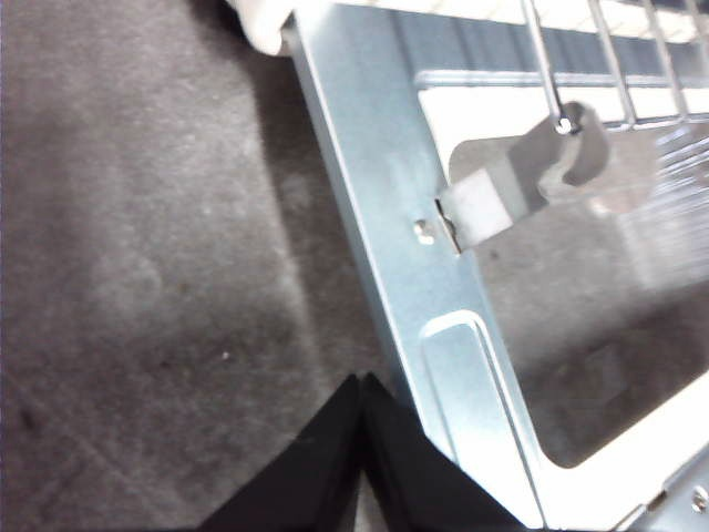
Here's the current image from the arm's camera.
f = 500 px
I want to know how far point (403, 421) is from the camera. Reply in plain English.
Roughly 0.093 m.
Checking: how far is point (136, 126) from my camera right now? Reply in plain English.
Around 0.131 m.
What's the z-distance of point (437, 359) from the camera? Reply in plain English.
The depth is 0.104 m.
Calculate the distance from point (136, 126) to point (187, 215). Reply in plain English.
Somewhere around 0.026 m.
